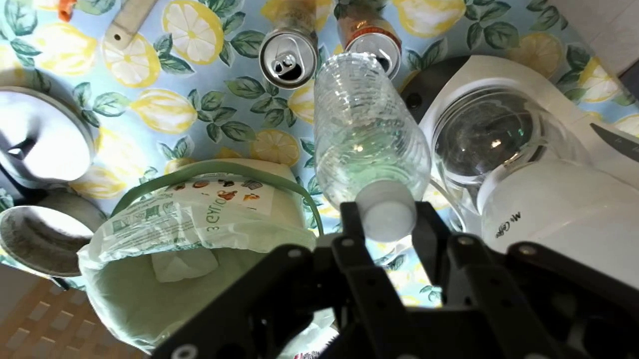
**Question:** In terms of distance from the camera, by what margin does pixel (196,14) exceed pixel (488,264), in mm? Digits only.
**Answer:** 349

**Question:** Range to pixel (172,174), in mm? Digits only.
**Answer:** 502

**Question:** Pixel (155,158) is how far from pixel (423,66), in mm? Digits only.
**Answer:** 427

